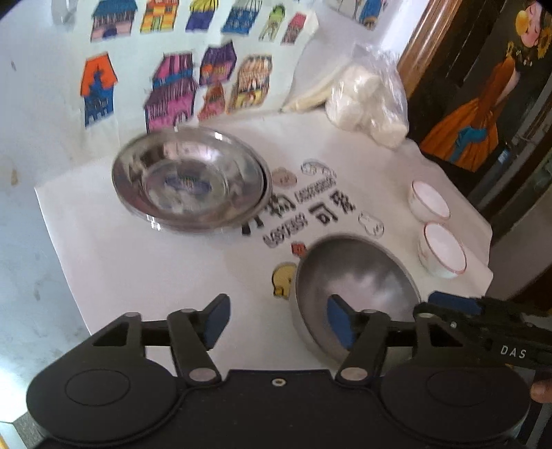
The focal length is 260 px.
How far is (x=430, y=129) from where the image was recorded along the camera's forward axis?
820 millimetres

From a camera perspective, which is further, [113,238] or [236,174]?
[236,174]

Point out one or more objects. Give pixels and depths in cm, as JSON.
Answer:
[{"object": "white printed cloth", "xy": [145, 263], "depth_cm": 20.3}, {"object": "steel bowl", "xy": [355, 287], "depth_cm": 22.0}]

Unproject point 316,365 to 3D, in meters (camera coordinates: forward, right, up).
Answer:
(0.196, 0.032, -0.106)

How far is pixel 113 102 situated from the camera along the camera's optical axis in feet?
0.70

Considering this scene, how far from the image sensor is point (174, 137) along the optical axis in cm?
27.4

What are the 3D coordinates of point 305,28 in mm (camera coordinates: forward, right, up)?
(327, 46, 355)

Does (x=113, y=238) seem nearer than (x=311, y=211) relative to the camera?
Yes

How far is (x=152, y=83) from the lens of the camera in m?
0.24

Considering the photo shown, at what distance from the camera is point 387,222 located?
1.160 ft

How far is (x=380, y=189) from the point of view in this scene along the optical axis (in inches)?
16.02

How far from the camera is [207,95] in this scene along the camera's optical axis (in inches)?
12.38

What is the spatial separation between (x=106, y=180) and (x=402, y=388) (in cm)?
30.3

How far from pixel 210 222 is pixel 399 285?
177 mm

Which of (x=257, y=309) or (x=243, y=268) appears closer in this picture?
(x=257, y=309)

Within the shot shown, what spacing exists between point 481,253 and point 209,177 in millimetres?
522

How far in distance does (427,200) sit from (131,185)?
1.486ft

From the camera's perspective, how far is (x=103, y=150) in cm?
24.7
